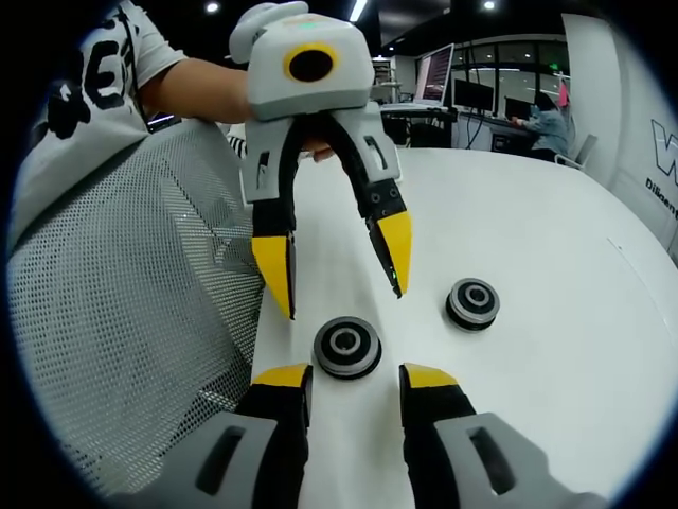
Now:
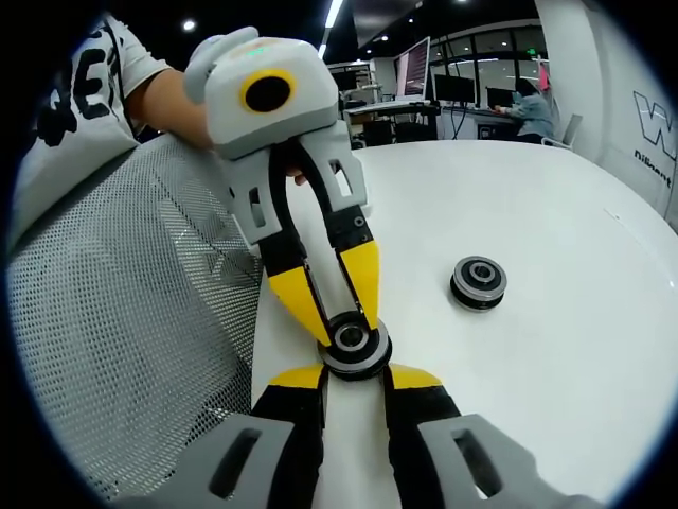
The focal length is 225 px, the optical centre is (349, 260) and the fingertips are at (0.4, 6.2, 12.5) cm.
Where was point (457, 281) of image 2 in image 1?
[452, 302]
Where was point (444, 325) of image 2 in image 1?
[438, 340]
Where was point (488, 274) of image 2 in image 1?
[483, 298]
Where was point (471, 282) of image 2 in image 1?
[466, 305]
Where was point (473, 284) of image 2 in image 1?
[467, 307]
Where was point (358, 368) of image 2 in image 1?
[350, 370]
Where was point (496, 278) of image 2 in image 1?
[489, 302]
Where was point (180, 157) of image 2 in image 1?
[193, 146]
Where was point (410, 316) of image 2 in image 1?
[408, 328]
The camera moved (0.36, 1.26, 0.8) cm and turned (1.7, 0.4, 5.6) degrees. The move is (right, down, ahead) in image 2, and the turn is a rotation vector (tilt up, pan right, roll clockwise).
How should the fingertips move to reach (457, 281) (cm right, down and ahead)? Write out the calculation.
In image 1: (452, 302)
Lens distortion: too large to triangulate
Depth by eye ≈ 14.2 cm
Right of the camera ≈ 7.4 cm
Down from the camera ≈ 1.5 cm
Offset = (right, down, depth) - fingertips = (7.4, 1.5, 14.2) - (0.4, 6.2, 12.5) = (7.0, -4.7, 1.7) cm
Between the fingers? no
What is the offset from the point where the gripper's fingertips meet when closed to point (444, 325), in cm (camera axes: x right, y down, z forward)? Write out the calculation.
In image 1: (438, 340)
Lens distortion: too large to triangulate
Depth by eye ≈ 13.6 cm
Right of the camera ≈ 6.3 cm
Down from the camera ≈ 4.3 cm
Offset = (right, down, depth) - fingertips = (6.3, 4.3, 13.6) - (0.4, 6.2, 12.5) = (5.9, -1.9, 1.1) cm
Between the fingers? no
